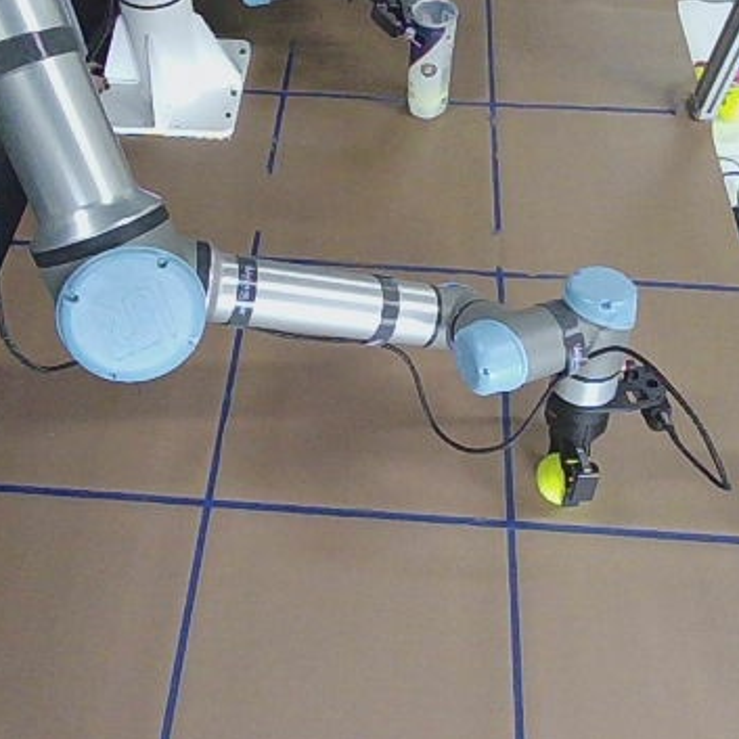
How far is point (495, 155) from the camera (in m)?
1.390
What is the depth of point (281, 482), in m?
1.038
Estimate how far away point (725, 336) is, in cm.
117.2
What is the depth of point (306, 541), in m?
0.995
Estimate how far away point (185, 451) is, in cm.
106.5
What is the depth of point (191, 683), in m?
0.901
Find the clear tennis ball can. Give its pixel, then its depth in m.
(434, 26), 1.283 m
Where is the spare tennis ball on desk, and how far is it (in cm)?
(735, 105), 155.2 cm
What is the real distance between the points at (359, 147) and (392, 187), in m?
0.111
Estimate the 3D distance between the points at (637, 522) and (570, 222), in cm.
50.7
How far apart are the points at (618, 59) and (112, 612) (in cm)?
132.4
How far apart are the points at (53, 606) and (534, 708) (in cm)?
58.8
